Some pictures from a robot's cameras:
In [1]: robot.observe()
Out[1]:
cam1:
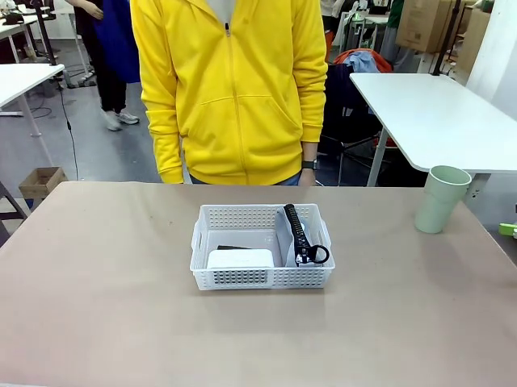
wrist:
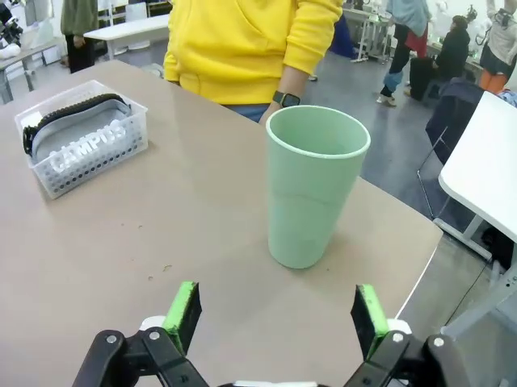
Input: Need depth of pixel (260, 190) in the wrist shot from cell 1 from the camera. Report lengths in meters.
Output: 0.409
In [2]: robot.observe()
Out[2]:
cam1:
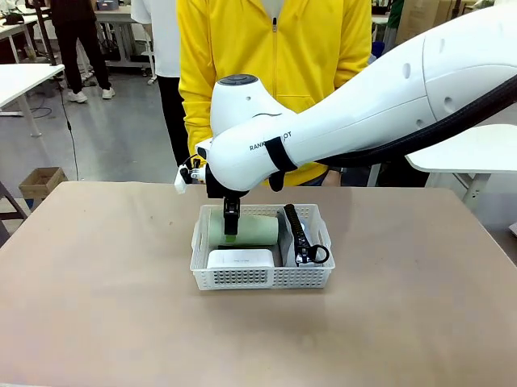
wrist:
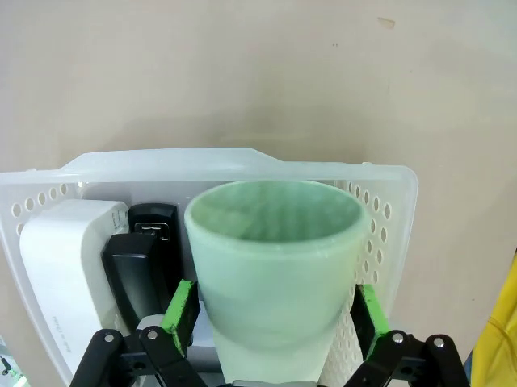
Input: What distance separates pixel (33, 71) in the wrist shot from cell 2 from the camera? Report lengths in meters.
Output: 0.158
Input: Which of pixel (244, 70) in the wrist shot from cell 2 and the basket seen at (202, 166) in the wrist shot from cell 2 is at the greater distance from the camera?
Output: pixel (244, 70) in the wrist shot from cell 2
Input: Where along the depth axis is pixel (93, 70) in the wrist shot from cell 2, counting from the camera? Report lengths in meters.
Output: 0.162
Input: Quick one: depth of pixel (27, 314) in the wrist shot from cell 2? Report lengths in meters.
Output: 0.220
